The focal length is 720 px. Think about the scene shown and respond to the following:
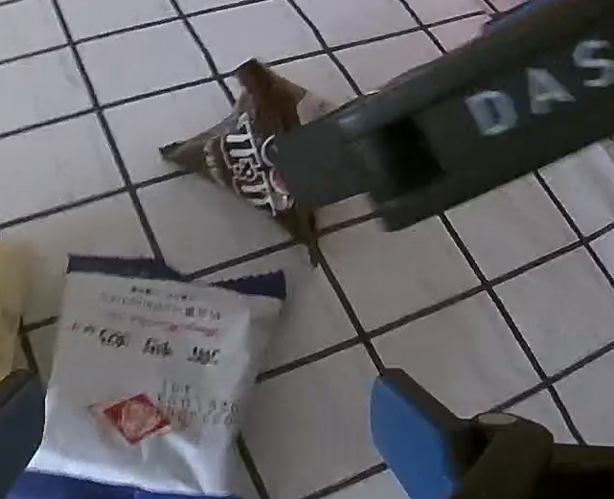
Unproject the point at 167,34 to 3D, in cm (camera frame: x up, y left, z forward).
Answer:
(8.5, 5.4, 27.1)

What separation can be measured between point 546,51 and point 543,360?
0.145 meters

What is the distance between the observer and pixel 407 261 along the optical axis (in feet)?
0.755

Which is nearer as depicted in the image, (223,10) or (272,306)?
(272,306)

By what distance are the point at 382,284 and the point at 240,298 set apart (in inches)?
1.94

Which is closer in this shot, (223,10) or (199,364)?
(199,364)

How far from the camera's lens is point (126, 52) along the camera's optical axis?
0.263m

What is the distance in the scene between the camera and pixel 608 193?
25.9cm

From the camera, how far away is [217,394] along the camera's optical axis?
18.0 centimetres

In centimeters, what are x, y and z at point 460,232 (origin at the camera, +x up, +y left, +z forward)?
(0.6, -5.2, 24.0)

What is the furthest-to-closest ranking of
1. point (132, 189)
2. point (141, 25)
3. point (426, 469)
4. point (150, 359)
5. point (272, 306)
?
point (141, 25) > point (132, 189) > point (272, 306) > point (150, 359) > point (426, 469)

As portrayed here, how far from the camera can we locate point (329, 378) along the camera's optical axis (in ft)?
0.674

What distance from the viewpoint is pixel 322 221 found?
233mm

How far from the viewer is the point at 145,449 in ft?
0.551

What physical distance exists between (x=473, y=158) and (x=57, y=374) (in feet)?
0.398

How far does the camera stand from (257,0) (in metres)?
0.289
